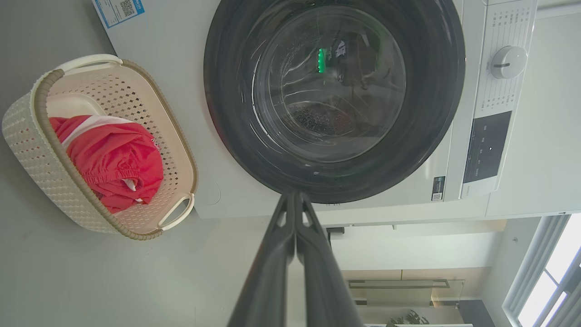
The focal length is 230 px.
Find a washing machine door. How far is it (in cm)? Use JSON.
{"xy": [328, 91], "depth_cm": 48.6}
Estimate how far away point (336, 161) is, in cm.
50.0
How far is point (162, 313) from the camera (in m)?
0.523
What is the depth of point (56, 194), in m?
0.302
